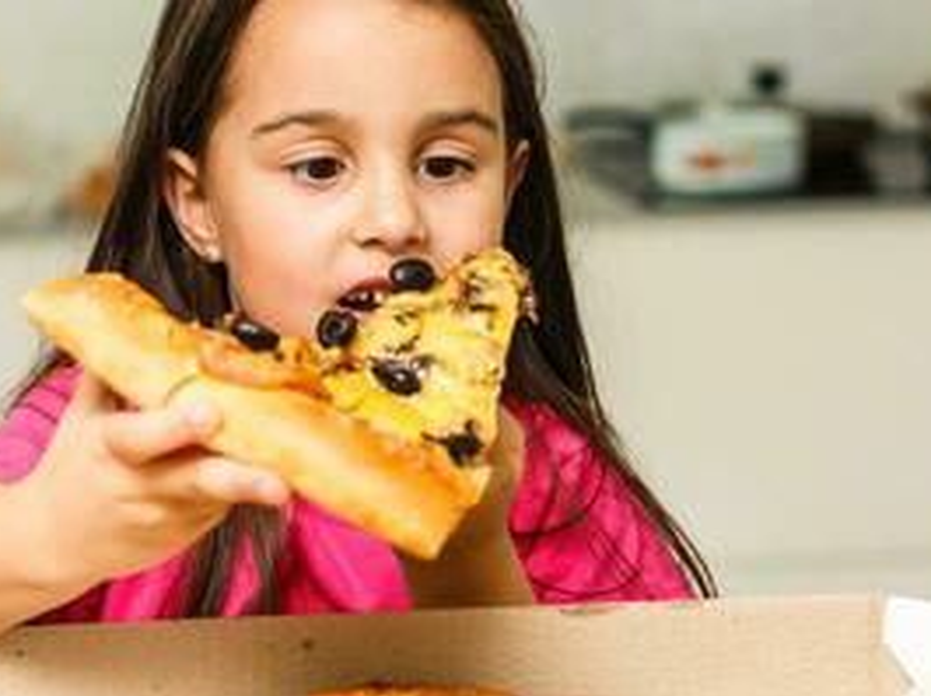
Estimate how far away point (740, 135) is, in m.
2.942
